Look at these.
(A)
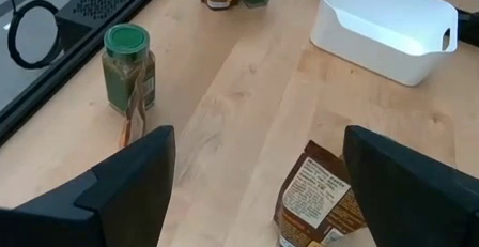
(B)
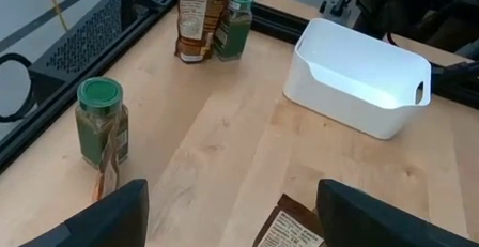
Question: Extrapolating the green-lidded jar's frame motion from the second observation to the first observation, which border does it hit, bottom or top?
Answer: Top.

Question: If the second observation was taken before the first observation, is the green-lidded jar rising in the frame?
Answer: Yes.

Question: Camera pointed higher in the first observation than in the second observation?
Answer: No.

